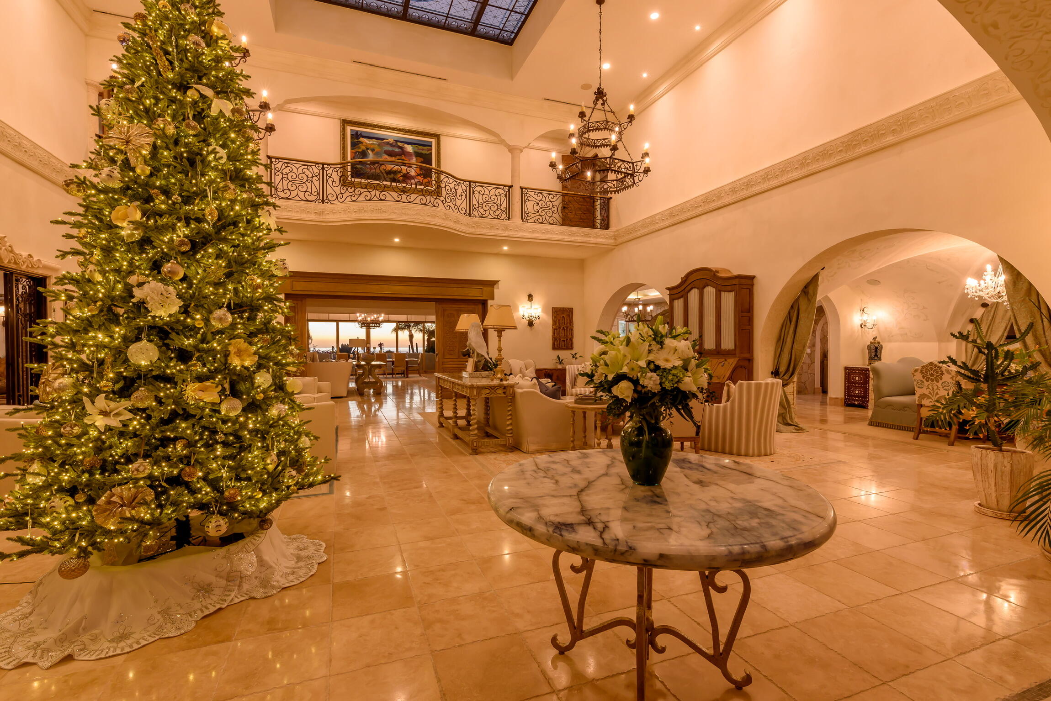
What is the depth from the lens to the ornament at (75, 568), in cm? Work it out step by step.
Edge pixels: (58, 573), (89, 561)
Physical span parallel to the image plane ≈ 14.1 cm
Span in pixels = √((89 - 58)² + (573 - 561)²) = 33 px
Focal length ≈ 440 px
Distance = focal length × physical span / span in pixels = 440 × 14.1 / 33 = 188.0 cm
